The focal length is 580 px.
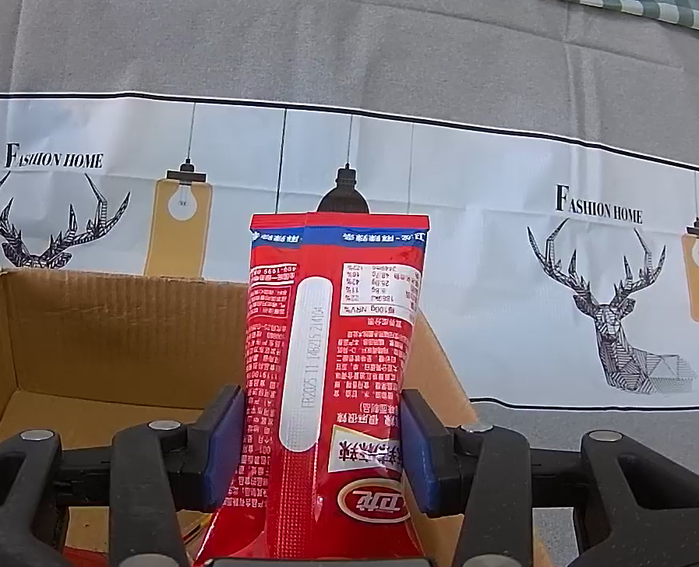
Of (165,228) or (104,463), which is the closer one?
(104,463)

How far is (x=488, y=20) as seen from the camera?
1.968 feet

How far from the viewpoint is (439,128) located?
60.5 cm

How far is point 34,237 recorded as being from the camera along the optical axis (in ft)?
1.813

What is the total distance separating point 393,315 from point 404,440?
3.9 cm

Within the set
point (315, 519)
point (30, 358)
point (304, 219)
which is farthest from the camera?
point (30, 358)

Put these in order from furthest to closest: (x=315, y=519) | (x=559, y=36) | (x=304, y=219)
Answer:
(x=559, y=36) > (x=304, y=219) > (x=315, y=519)

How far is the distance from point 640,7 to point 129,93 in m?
0.631

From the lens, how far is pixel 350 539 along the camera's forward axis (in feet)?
0.399

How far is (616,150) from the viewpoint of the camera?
629mm

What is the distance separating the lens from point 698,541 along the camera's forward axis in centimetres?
5.8

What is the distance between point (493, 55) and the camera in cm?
60.5

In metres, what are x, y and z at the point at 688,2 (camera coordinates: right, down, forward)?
(0.467, -0.374, 0.625)

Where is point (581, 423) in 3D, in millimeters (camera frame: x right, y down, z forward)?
(213, 129, 492)

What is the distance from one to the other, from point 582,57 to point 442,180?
0.242 meters

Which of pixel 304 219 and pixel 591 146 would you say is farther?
pixel 591 146

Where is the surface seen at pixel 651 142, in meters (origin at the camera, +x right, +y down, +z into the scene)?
(0.376, -0.170, 0.636)

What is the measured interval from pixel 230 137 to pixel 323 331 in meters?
0.478

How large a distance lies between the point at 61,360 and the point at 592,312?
0.520 m

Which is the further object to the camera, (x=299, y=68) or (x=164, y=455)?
(x=299, y=68)

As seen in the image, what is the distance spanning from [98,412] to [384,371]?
303mm

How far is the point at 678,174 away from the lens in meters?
0.641

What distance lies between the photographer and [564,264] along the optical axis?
2.002ft
